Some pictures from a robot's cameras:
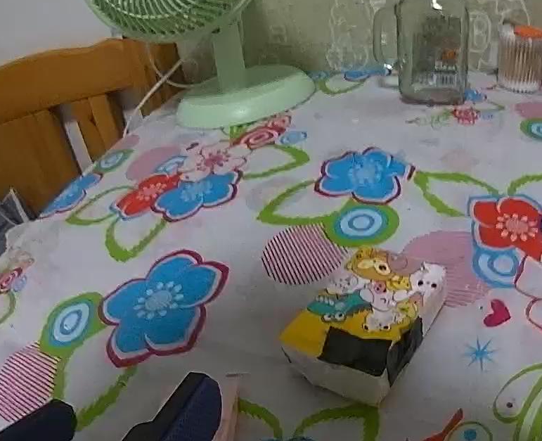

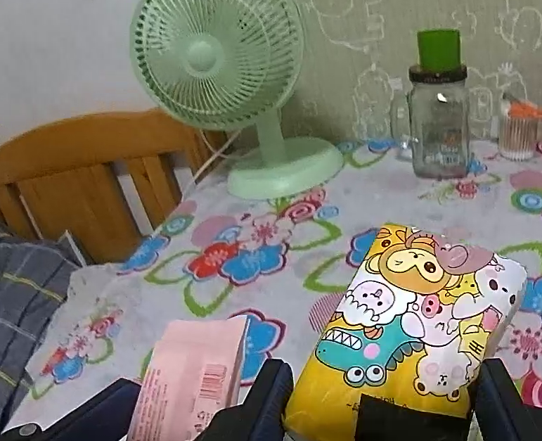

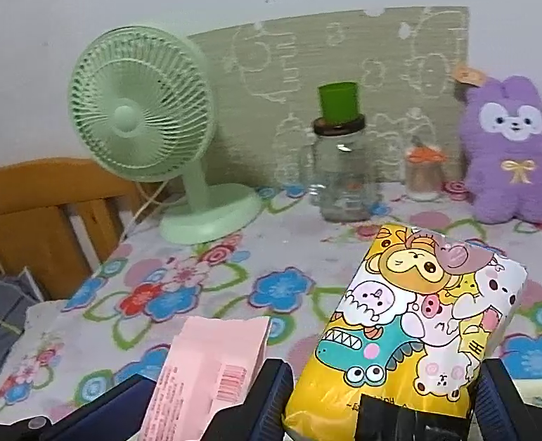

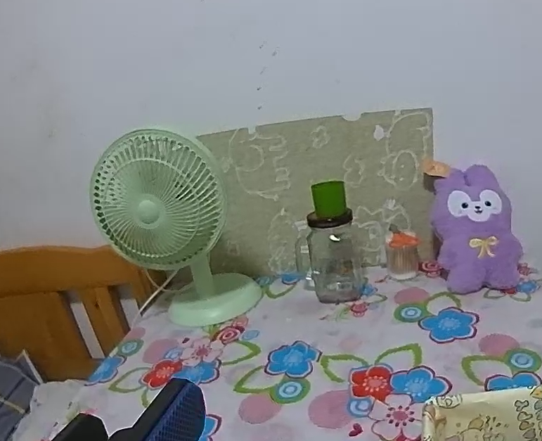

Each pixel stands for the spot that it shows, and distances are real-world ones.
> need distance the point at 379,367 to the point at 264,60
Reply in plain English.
Roughly 54.1 cm.
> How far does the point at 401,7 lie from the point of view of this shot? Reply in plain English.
Roughly 65.5 cm from the viewpoint.
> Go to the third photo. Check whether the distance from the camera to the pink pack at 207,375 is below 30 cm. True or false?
True.
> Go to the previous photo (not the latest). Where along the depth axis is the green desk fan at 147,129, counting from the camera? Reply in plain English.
I'd say 52.1 cm.
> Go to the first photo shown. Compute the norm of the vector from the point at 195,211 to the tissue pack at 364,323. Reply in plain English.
About 19.1 cm.
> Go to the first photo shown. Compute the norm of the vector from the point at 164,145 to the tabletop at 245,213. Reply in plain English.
Close to 19.6 cm.
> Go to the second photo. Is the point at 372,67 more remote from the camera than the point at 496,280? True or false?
True.
